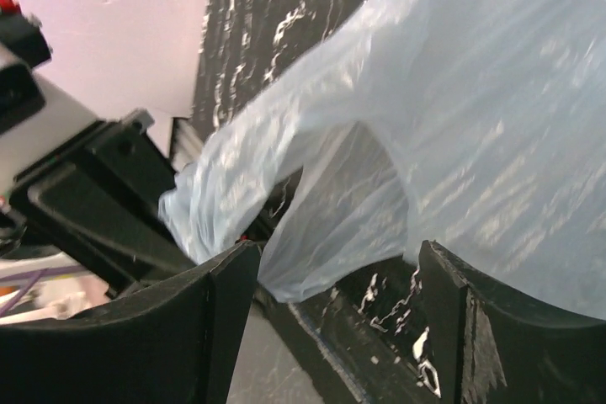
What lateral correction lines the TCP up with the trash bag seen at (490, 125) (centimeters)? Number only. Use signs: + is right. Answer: 9.1
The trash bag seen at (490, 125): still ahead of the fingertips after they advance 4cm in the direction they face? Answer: Yes.
